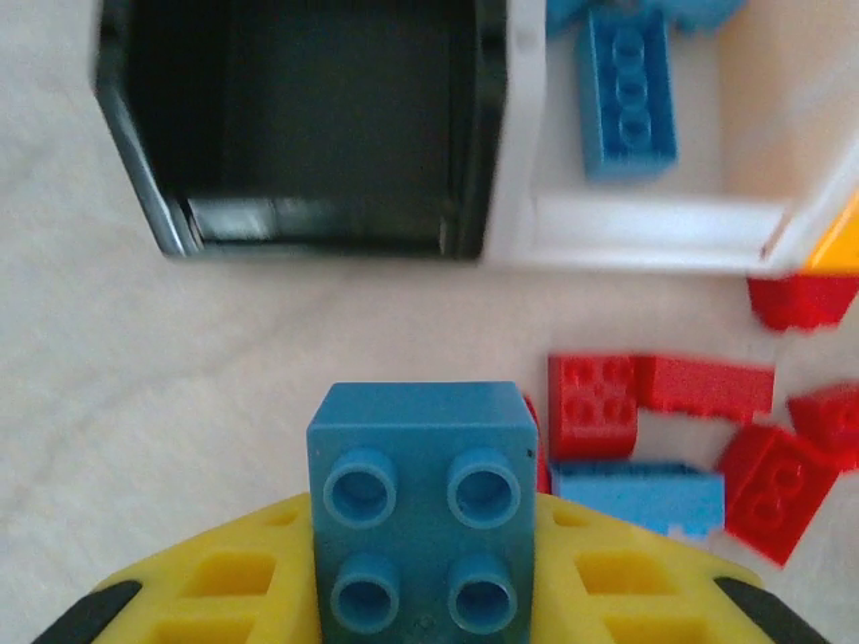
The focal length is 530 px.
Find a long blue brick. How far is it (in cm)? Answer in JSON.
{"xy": [661, 497], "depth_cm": 20.0}
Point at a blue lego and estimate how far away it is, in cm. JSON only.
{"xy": [424, 468], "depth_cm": 7.1}
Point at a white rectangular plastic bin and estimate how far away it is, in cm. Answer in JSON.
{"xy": [765, 175], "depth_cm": 20.7}
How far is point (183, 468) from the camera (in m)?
0.227
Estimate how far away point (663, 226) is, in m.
0.189
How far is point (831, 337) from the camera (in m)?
0.237
